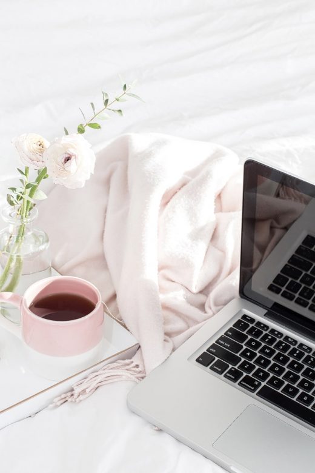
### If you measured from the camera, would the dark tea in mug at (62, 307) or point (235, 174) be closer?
The dark tea in mug at (62, 307) is in front.

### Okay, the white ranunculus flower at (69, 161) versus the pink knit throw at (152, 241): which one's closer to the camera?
The white ranunculus flower is closest.

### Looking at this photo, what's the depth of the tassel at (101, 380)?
Estimated at 108.8 centimetres.

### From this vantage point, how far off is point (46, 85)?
Around 158.9 centimetres.

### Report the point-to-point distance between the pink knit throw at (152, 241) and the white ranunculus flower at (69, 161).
Just about 24.8 centimetres.

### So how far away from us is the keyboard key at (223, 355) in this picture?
109.7 centimetres from the camera.

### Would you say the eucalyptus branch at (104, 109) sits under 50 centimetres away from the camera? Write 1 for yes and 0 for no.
0

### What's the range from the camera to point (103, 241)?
I'd say 125.5 centimetres.

